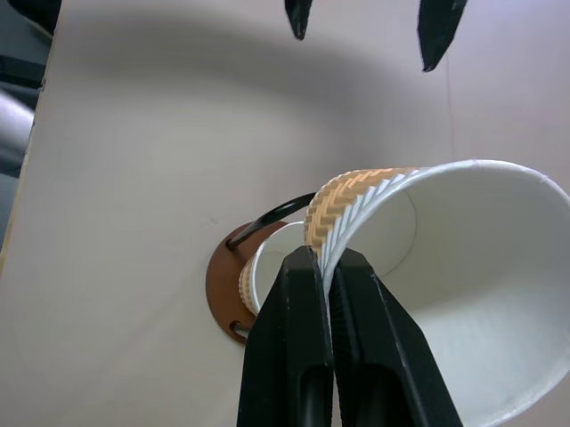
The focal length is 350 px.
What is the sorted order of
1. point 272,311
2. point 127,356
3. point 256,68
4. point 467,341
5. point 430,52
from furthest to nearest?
point 256,68
point 127,356
point 430,52
point 467,341
point 272,311

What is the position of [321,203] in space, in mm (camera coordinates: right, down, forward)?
(11, -3, 97)

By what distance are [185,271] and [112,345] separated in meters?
0.073

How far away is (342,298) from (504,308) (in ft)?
0.217

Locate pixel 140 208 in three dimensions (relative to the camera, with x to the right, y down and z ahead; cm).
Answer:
(-11.1, -0.4, 27.8)

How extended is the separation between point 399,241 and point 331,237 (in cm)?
7.3

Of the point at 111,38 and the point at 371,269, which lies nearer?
the point at 371,269

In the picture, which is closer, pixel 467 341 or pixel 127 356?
pixel 467 341

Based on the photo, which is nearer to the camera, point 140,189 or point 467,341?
point 467,341

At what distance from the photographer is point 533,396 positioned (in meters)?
0.089

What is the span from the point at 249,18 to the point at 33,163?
0.786 feet

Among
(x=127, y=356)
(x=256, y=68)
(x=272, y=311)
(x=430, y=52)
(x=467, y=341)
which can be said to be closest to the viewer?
(x=272, y=311)

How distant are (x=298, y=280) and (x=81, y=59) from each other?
31.0 cm

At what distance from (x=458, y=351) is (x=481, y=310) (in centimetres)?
1.5

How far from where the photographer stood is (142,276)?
0.269 m

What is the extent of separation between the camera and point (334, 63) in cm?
38.3

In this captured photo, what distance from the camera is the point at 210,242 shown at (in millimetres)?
294

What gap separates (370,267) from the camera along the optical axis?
0.075 metres

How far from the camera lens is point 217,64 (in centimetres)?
33.0

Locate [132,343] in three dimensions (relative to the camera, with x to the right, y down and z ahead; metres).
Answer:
(-0.110, 0.096, 0.258)

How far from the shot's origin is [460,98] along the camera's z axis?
0.430 metres

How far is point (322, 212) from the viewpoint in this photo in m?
0.092

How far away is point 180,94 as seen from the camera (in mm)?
310
